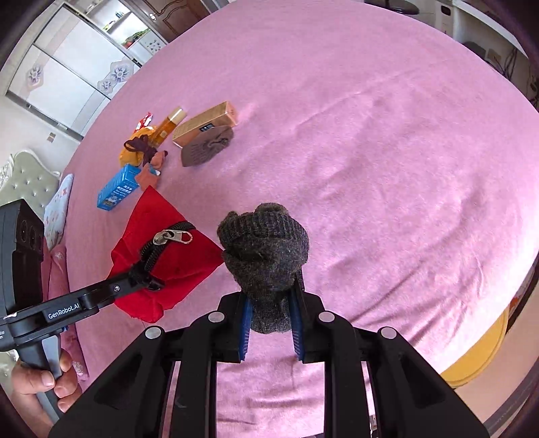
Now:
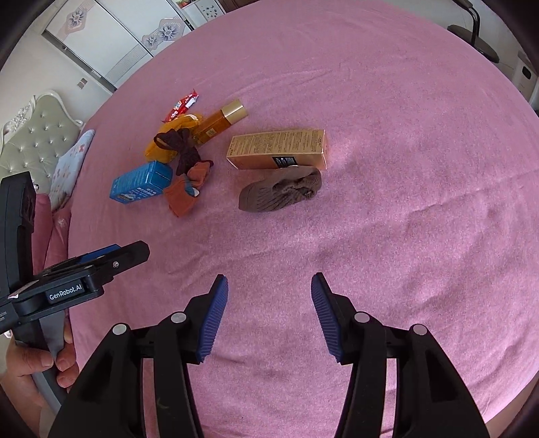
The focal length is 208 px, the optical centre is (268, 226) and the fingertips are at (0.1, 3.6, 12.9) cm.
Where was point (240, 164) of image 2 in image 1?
[182, 143]
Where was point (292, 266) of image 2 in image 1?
[223, 188]
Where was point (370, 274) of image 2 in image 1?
[275, 171]
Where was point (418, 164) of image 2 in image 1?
[301, 97]
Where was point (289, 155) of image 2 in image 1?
[208, 123]
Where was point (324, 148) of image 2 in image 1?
[228, 110]
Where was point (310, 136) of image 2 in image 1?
[219, 107]
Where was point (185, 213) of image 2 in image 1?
[152, 189]
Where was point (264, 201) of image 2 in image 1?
[197, 155]
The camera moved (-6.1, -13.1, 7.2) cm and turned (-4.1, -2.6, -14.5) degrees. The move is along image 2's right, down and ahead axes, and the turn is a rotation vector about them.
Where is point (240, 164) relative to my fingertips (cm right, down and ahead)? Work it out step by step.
Match in image 1: (182, 143)
Lens distortion: too large to triangulate
Depth by eye ≈ 26.4 cm
Right of the camera ≈ -3.7 cm
Down from the camera ≈ -8.1 cm
From the fingertips = (right, down, depth) − fingertips = (-3.7, -8.1, 26.4) − (0.1, 3.6, 12.9) = (-3.8, -11.7, 13.5) cm
Between the fingers? no
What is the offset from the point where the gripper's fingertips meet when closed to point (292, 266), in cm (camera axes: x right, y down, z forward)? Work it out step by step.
Match in image 1: (223, 188)
Lens distortion: small
With the camera's turn undone = (223, 188) rotated by (4.1, 2.6, 14.5) degrees = (245, 164)
Shift in y = 164 − 266 = -102 px
Pixels from centre = 164 − 226 = -62 px
Depth = (focal length × move down − pixels from centre × move ahead) ÷ shift = (208 × (-13.1) − (-62) × 7.2) ÷ (-102) = (-2724.8 − (-446.4)) ÷ (-102) = -2278.4 ÷ (-102) = 22.3 cm
Right of the camera = (x − centre x) × depth ÷ focal length = (292 − 268) × 22.3 ÷ 208 = 2.6 cm
Down from the camera = (y − centre y) × depth ÷ focal length = (266 − 226) × 22.3 ÷ 208 = 4.3 cm
From the fingertips = (right, down, depth) − fingertips = (2.6, 4.3, 22.3) − (0.1, 3.6, 12.9) = (2.5, 0.7, 9.4) cm
Between the fingers? no
